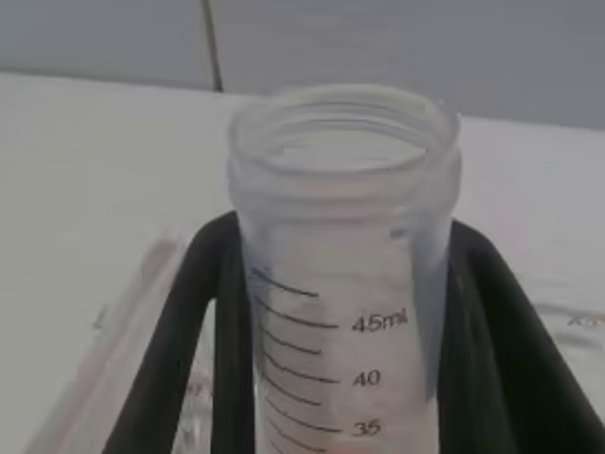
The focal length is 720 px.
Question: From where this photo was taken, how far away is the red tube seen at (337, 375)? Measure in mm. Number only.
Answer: 113

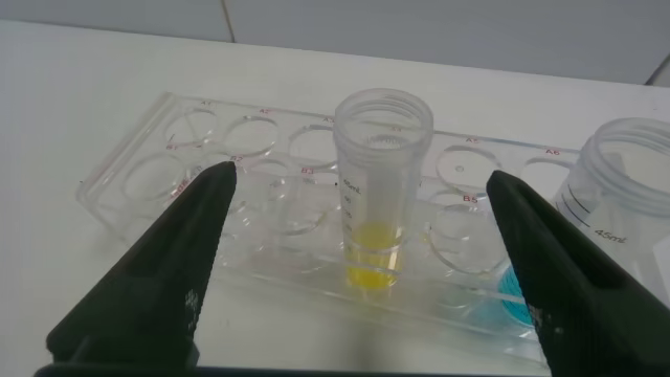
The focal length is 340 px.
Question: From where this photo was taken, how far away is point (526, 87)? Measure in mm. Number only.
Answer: 297

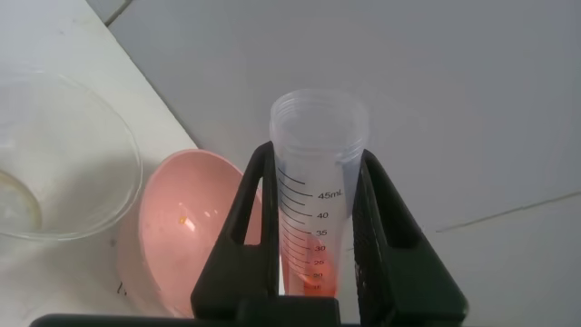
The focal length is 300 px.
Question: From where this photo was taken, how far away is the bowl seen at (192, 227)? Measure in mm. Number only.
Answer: 274

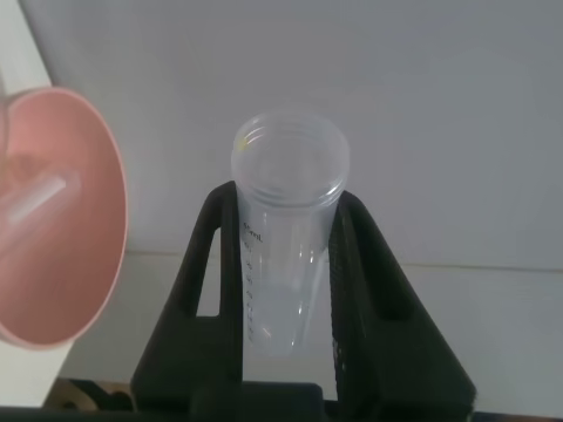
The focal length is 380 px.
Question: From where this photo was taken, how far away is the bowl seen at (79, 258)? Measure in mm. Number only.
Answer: 257

